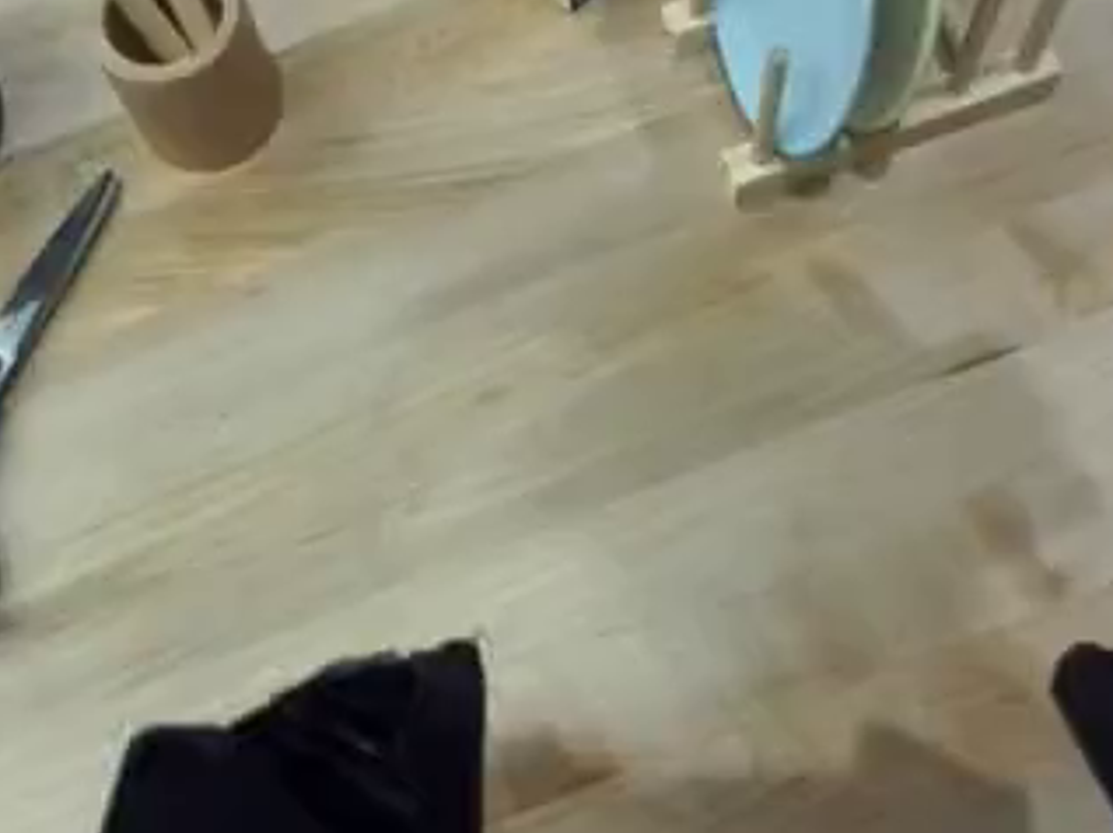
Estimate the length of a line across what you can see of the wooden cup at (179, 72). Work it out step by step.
True size ≈ 5.5 cm
Opposite edges: (123, 100), (258, 33)
Size in the image = √((258 − 123)² + (100 − 33)²) = 151 px
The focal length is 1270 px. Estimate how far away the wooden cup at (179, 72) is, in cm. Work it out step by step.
Distance from the camera = focal length × true size / size in the image = 1270 × 5.5 / 151 = 46.3 cm
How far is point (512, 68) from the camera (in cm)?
50.6
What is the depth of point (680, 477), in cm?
45.8
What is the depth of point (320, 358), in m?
0.48
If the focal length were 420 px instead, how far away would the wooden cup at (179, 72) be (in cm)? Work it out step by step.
Distance from the camera = focal length × true size / size in the image = 420 × 5.5 / 151 = 15.3 cm
